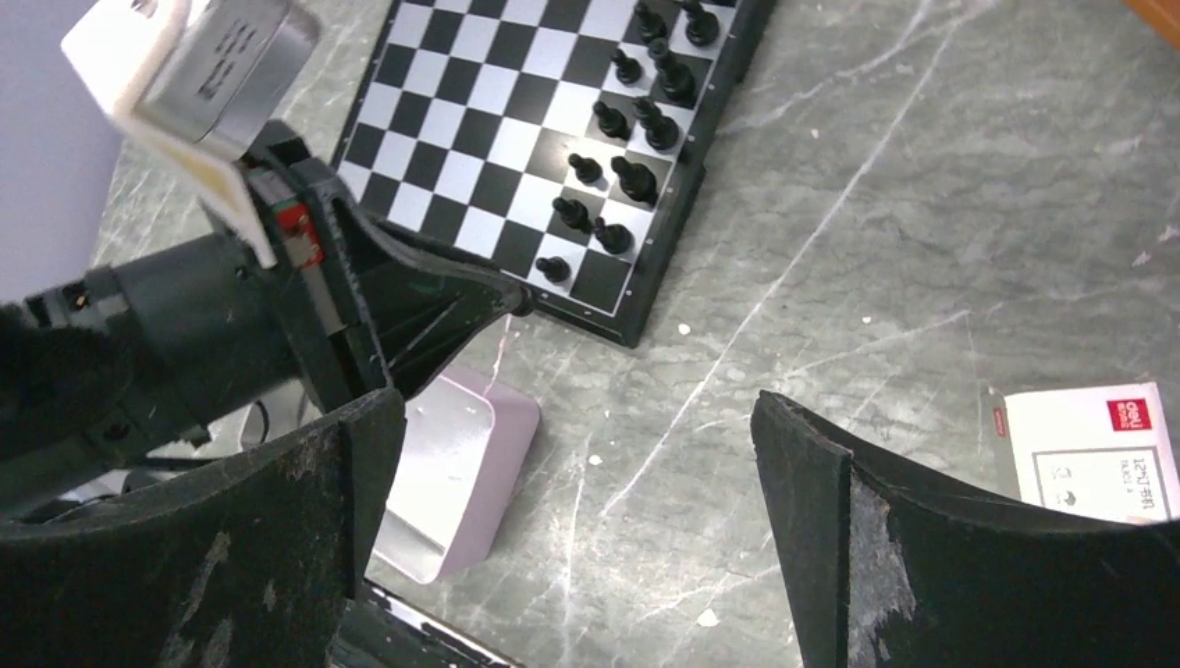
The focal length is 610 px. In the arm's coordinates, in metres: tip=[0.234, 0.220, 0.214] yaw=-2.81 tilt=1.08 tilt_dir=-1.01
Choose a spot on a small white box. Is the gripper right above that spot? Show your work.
Small white box: pixel (1083, 452)
Where the gripper would land: (740, 420)
Offset right in the picture ≈ 0.145 m
Offset up in the picture ≈ -0.015 m
Picture right, in the arm's axes = (cos(yaw), sin(yaw)) = (cos(-2.81), sin(-2.81)) = (-0.946, -0.326)
Picture up, in the arm's axes = (-sin(yaw), cos(yaw)) = (0.326, -0.946)
Move = offset right × picture right + offset up × picture up = 0.145 × (-0.946, -0.326) + (-0.015) × (0.326, -0.946) = (-0.142, -0.033) m
Target = tip + move = (0.234, 0.220) + (-0.142, -0.033) = (0.092, 0.187) m
Distance to move = √((-0.142)² + (-0.033)²) = 0.146 m
Lined up (within 0.02 m)? 0.146 ≥ 0.02, so no
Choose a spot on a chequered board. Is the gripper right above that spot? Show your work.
Chequered board: pixel (489, 75)
Where the gripper would land: (740, 420)
Offset right in the picture ≈ -0.155 m
Offset up in the picture ≈ 0.232 m
Picture right, in the arm's axes = (cos(yaw), sin(yaw)) = (cos(-2.81), sin(-2.81)) = (-0.946, -0.326)
Picture up, in the arm's axes = (-sin(yaw), cos(yaw)) = (0.326, -0.946)
Move = offset right × picture right + offset up × picture up = -0.155 × (-0.946, -0.326) + 0.232 × (0.326, -0.946) = (0.222, -0.169) m
Target = tip + move = (0.234, 0.220) + (0.222, -0.169) = (0.456, 0.051) m
Distance to move = √(0.222² + (-0.169)²) = 0.279 m
Lined up (within 0.02 m)? 0.279 ≥ 0.02, so no
